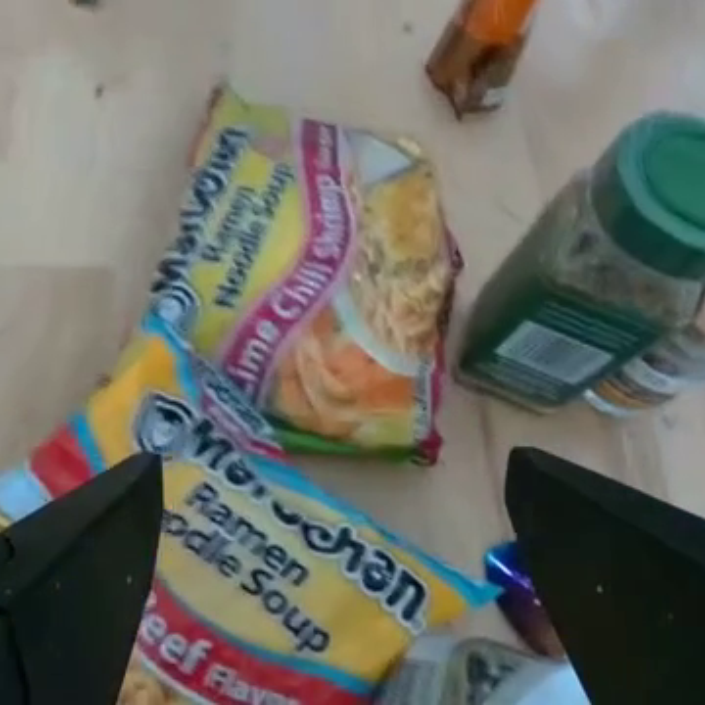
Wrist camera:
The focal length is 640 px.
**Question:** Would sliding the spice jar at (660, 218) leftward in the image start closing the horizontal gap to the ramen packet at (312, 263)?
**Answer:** yes

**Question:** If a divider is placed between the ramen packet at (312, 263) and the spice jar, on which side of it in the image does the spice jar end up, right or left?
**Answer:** right

